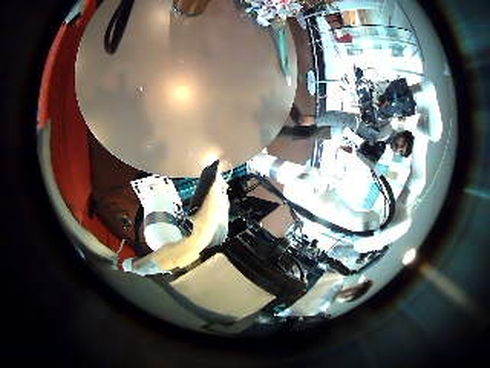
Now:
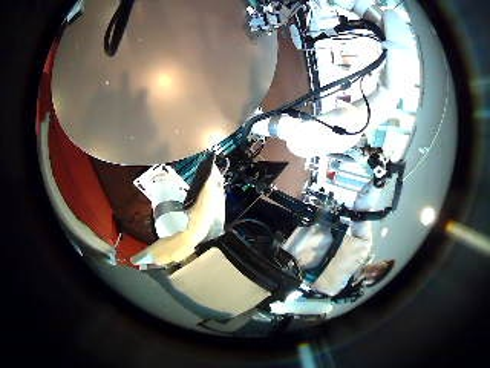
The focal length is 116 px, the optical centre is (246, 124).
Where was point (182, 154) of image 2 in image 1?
[188, 174]
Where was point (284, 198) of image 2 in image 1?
[269, 237]
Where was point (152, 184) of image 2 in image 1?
[149, 190]
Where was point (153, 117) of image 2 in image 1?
[174, 135]
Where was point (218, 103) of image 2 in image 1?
[232, 138]
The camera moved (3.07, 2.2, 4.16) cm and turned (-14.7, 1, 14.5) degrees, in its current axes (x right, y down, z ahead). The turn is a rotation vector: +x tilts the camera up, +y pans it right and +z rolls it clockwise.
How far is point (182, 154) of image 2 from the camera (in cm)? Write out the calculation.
In image 1: (188, 174)
Lens distortion: too large to triangulate
Depth ≈ 27.7 cm
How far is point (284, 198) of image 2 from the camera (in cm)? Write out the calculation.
In image 1: (269, 237)
Lens distortion: too large to triangulate
Depth ≈ 64.6 cm
